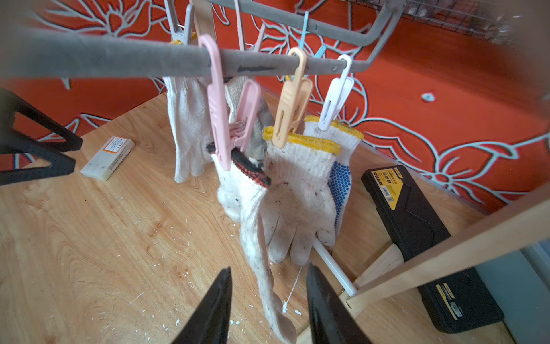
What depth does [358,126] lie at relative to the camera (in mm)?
479

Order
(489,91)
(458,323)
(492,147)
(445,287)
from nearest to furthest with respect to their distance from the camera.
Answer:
(458,323)
(445,287)
(489,91)
(492,147)

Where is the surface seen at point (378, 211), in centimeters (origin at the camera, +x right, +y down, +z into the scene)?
(20.7, 7.6, 36.2)

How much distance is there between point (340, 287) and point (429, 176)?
1.060ft

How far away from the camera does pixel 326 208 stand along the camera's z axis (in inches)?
8.93

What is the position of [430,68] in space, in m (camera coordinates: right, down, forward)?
(0.278, -0.160, 0.331)

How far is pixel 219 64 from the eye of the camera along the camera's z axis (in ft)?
0.281

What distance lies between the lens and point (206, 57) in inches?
3.27

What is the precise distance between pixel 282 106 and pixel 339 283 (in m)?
0.276

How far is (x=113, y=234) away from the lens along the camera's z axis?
0.334 metres

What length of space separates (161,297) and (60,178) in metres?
0.332

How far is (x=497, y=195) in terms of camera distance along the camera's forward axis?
0.366m

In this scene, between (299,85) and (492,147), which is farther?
(492,147)

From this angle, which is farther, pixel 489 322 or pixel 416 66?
pixel 416 66

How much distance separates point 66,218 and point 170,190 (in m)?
0.178

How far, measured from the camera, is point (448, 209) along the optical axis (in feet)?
1.231

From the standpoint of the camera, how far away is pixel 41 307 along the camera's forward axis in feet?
0.902

